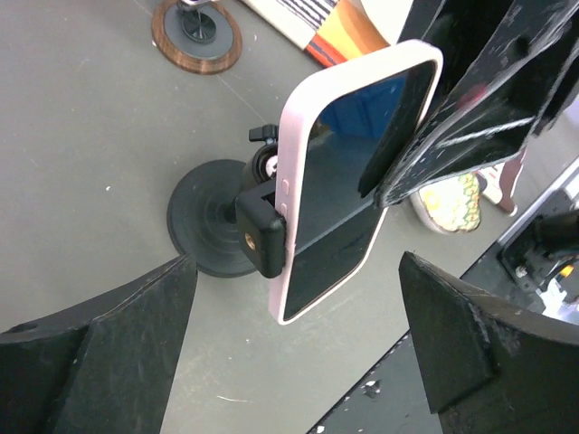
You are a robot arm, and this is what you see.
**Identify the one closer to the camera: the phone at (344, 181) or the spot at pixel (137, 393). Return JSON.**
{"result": "spot at pixel (137, 393)"}

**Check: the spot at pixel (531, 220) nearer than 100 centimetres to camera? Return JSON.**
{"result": true}

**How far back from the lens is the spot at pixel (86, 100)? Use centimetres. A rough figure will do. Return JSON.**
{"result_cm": 32}

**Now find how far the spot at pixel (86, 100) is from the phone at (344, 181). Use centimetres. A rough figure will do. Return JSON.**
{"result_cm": 29}

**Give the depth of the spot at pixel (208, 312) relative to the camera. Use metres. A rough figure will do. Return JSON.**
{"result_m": 0.32}

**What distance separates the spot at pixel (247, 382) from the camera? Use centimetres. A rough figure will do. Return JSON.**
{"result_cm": 32}

